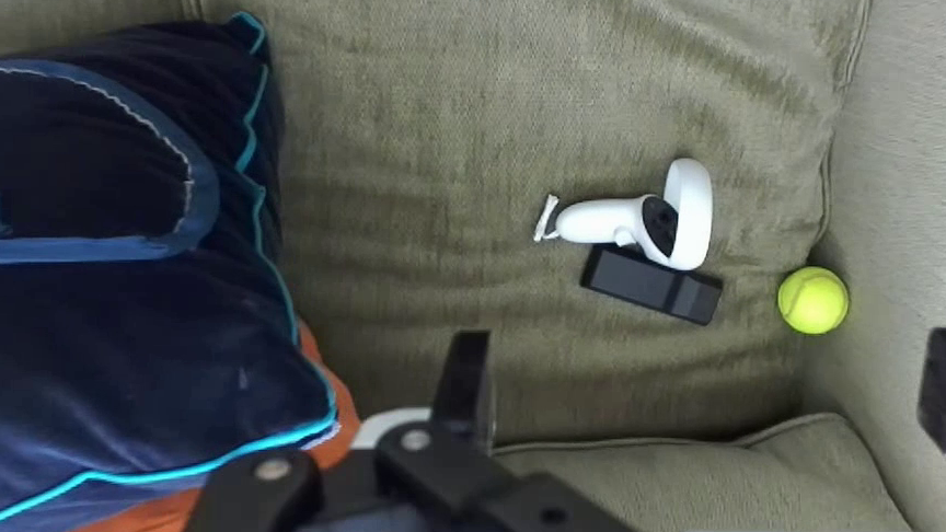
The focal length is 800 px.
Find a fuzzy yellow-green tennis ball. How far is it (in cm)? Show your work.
Pixel: (811, 299)
Endpoints: (789, 276), (837, 324)
Span in pixels = √((837 − 789)² + (324 − 276)²) = 68 px
True span ≈ 6.2 cm
Depth = focal length × true span ÷ span in pixels = 800 × 6.2 ÷ 68 = 72.9 cm
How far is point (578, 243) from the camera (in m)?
0.723
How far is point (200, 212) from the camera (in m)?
0.417
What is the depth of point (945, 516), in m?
0.650
